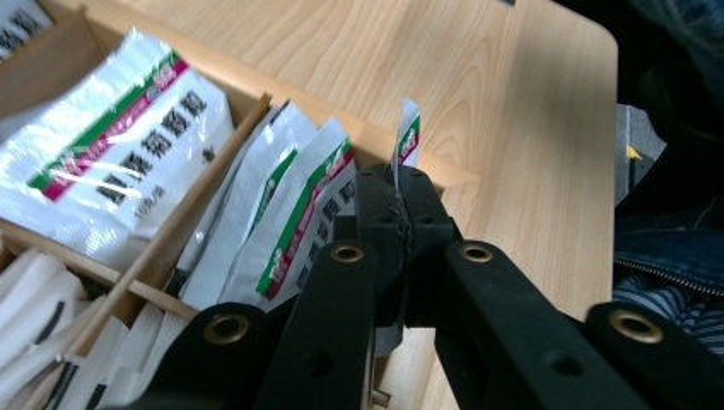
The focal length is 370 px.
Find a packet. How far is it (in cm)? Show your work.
Pixel: (106, 159)
Edges: (43, 234), (179, 59)
Apparent size = √((179 − 43)² + (234 − 59)²) = 222 px
Actual size ≈ 6.5 cm
Distance = focal length × actual size ÷ apparent size = 370 × 6.5 ÷ 222 = 10.8 cm
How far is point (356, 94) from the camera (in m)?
0.237
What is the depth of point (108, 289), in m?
0.094
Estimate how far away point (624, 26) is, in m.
0.357
